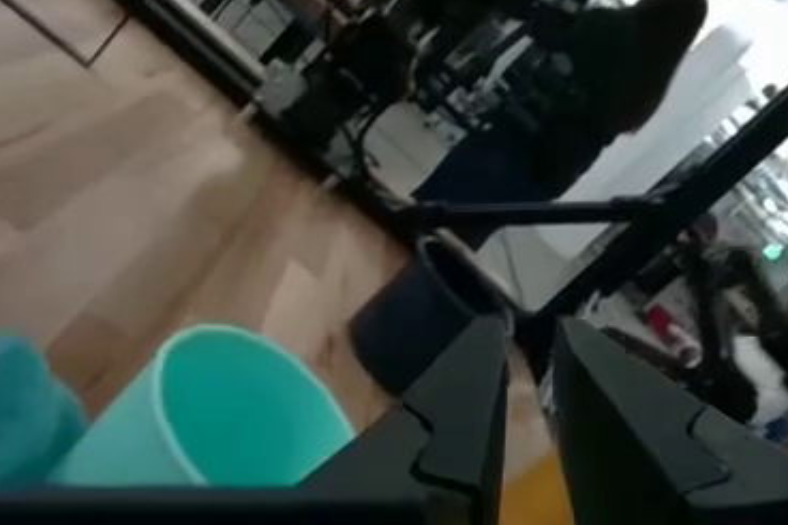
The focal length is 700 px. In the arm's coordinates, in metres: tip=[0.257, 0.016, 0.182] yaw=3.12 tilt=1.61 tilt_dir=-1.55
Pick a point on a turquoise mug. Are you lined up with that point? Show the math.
Turquoise mug: at (225, 416)
Going straight down, the gripper lands: below the image
Offset right in the image ~ -0.012 m
Offset up in the image ~ 0.137 m
Image right, in the arm's axes = (cos(yaw), sin(yaw)) = (cos(3.12), sin(3.12)) = (-1.000, 0.022)
Image up, in the arm's axes = (-sin(yaw), cos(yaw)) = (-0.022, -1.000)
Move = offset right * image right + offset up * image up = -0.012 * (-1.000, 0.022) + 0.137 * (-0.022, -1.000) = (0.009, -0.137) m
Target = tip + move = (0.257, 0.016) + (0.009, -0.137) = (0.266, -0.121) m
Distance to move = sqrt(0.009**2 + (-0.137)**2) = 0.137 m
Lined up (within 0.02 m)? 0.137 >= 0.02, so no
